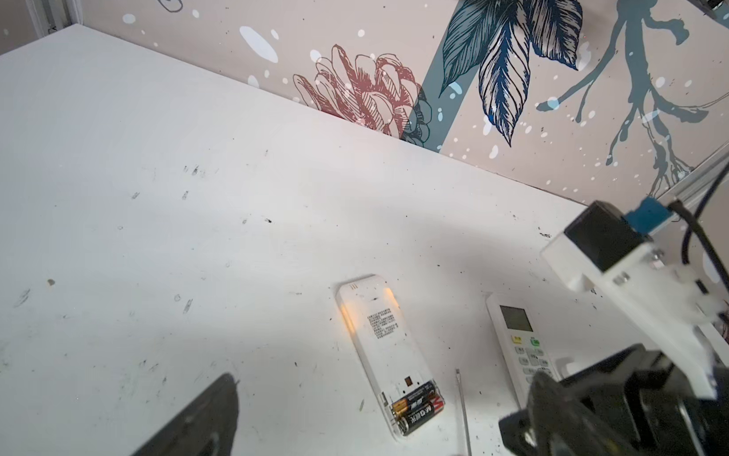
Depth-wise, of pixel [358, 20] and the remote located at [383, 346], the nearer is the remote located at [383, 346].
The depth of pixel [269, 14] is 46.0 centimetres.
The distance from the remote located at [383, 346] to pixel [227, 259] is 16.2 centimetres.
